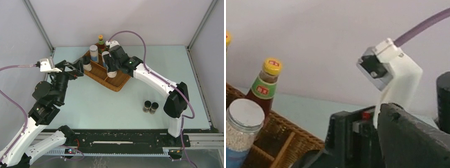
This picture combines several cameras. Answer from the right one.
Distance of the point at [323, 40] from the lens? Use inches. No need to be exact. 32in
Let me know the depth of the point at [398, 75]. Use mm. 335mm
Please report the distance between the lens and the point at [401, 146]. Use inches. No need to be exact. 5in
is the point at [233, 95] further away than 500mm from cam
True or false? true
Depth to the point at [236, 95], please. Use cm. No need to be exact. 70cm
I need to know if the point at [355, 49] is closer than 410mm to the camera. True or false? false
